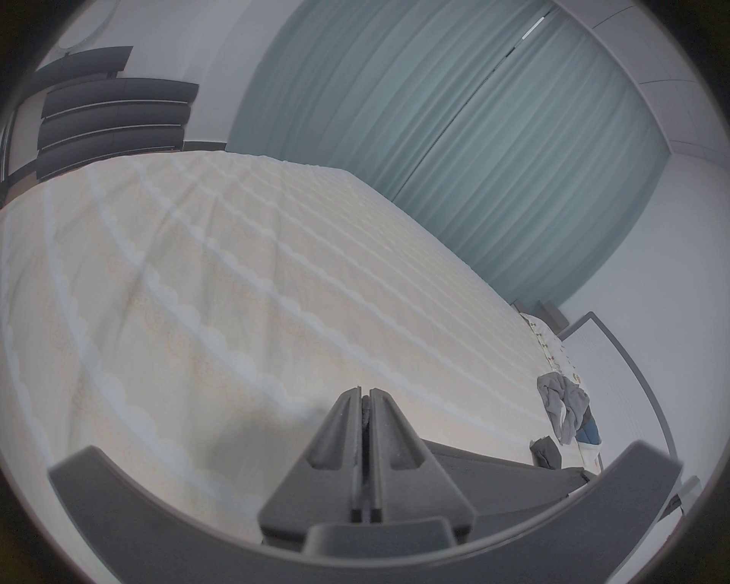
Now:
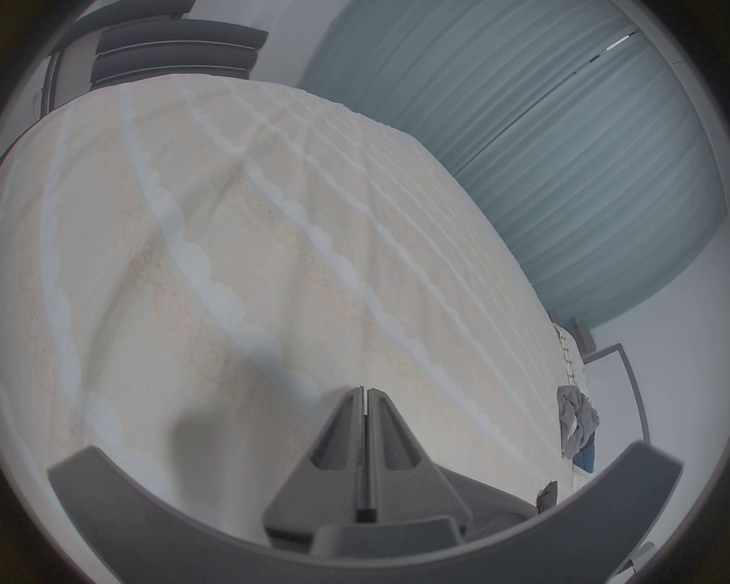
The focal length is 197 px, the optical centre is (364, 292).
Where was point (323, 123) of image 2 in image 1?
[235, 189]
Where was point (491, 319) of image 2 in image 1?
[436, 350]
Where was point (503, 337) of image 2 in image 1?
[454, 363]
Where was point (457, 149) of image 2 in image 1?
[391, 173]
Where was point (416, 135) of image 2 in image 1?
[350, 167]
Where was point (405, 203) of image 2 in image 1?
[321, 257]
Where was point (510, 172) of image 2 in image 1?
[444, 184]
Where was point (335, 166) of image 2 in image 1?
[238, 242]
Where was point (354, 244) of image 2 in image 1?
[252, 332]
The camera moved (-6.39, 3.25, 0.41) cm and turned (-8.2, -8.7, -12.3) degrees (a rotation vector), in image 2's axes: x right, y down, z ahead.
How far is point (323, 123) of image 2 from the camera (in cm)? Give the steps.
In image 1: (235, 189)
Lens distortion: too large to triangulate
Estimated depth ~ 27.2 cm
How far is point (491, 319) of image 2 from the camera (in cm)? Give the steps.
In image 1: (436, 350)
Lens distortion: too large to triangulate
Estimated depth ~ 27.3 cm
